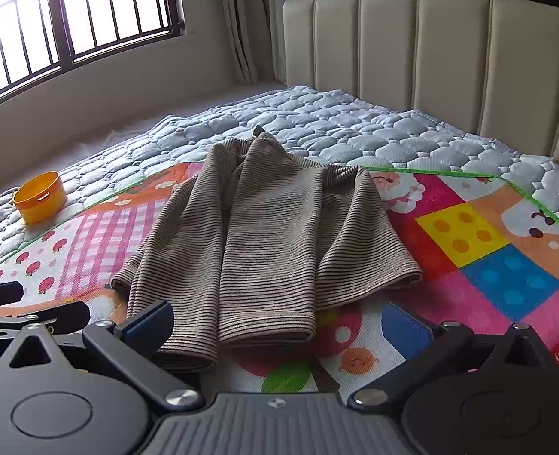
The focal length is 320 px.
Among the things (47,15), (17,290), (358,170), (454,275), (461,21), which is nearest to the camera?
(17,290)

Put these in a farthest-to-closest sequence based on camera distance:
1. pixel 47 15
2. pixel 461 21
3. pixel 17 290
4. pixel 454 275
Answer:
pixel 47 15, pixel 461 21, pixel 454 275, pixel 17 290

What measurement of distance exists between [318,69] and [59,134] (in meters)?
1.34

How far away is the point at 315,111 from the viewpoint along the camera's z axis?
794 mm

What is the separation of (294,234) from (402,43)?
2.047 ft

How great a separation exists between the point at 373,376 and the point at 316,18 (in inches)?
38.96

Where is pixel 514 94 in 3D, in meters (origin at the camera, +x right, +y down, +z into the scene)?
(0.484, -0.273, 0.487)

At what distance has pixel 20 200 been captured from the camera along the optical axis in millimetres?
529

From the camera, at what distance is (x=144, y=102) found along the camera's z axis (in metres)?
1.56

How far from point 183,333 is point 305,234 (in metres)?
0.17

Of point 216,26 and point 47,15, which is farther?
point 216,26

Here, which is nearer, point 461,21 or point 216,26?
point 461,21

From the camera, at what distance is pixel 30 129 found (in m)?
1.23

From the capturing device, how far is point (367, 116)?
28.80 inches

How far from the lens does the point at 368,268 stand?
1.059 feet

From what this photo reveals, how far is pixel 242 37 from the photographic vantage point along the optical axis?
161.2cm

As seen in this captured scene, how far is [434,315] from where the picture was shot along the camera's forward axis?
0.905 ft

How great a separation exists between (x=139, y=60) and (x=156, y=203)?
1392mm

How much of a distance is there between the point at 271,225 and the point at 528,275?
317 mm

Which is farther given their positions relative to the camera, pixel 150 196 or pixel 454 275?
pixel 150 196

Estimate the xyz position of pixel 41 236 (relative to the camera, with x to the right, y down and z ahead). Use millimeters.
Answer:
(-430, 16, 463)

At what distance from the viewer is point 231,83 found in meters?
1.78

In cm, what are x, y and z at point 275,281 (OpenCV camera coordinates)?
(-0.4, 5.3, 31.2)
